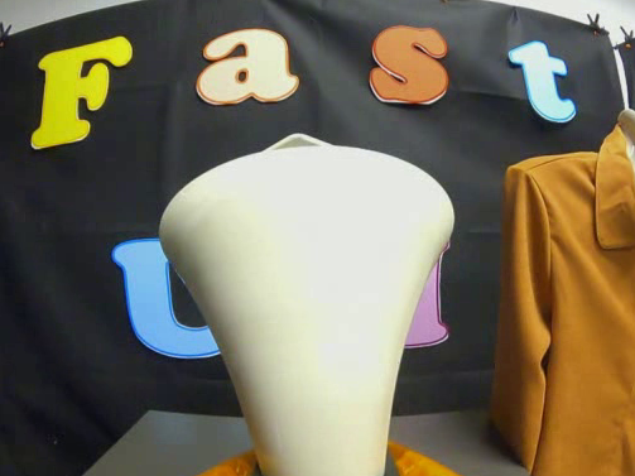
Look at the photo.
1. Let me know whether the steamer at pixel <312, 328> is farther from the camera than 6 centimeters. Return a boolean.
True
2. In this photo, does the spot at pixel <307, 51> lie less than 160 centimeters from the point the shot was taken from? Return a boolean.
True
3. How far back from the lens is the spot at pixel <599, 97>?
99.7 centimeters
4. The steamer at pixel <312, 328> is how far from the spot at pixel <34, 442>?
127.0 centimeters
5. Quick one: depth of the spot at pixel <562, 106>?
97.3 centimeters
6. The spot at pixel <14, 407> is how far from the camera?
83.4 centimeters
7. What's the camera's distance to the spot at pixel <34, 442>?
83.9 centimeters
